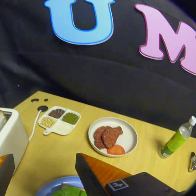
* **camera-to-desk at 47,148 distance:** 37.6 cm
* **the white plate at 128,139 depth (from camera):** 47.7 cm
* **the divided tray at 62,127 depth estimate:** 46.3 cm
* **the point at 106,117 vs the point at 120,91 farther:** The point at 120,91
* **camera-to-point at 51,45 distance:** 57.1 cm
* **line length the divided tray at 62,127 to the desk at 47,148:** 11.5 cm
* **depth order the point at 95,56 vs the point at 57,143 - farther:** The point at 95,56
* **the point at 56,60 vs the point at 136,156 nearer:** The point at 136,156
